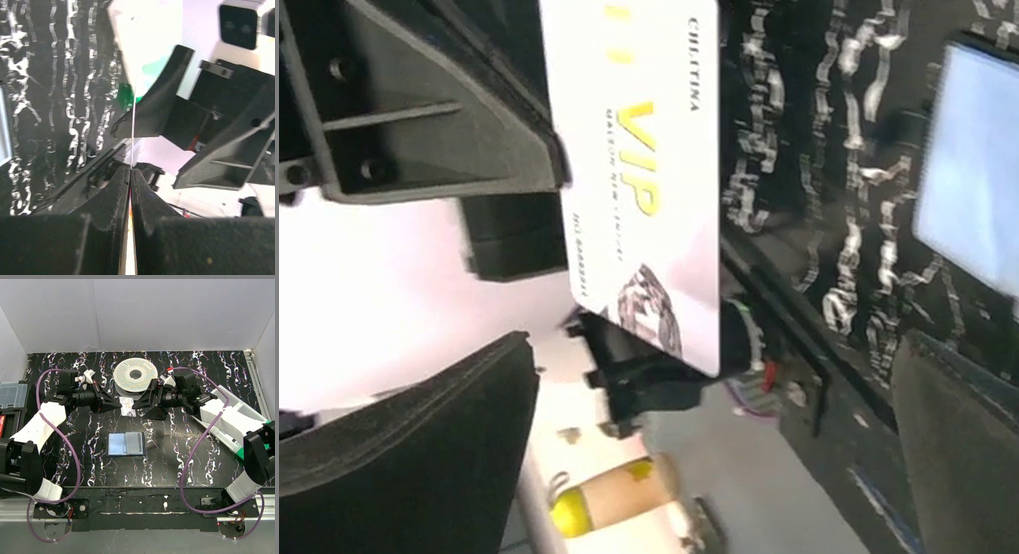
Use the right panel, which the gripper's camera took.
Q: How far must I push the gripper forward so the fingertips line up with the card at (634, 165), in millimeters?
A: roughly 33 mm
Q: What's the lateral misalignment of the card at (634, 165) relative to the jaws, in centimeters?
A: left: 1.7 cm
